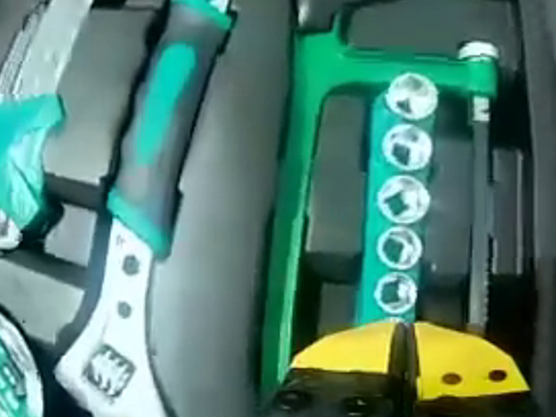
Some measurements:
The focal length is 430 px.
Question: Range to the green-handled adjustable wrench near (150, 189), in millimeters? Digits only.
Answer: 143

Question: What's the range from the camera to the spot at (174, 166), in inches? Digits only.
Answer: 6

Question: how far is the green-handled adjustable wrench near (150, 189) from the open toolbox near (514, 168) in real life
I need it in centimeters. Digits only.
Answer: 13

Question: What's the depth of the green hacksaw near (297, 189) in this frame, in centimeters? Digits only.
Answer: 14

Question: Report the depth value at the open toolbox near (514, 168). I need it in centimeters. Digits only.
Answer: 13

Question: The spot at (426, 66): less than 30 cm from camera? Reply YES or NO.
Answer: YES

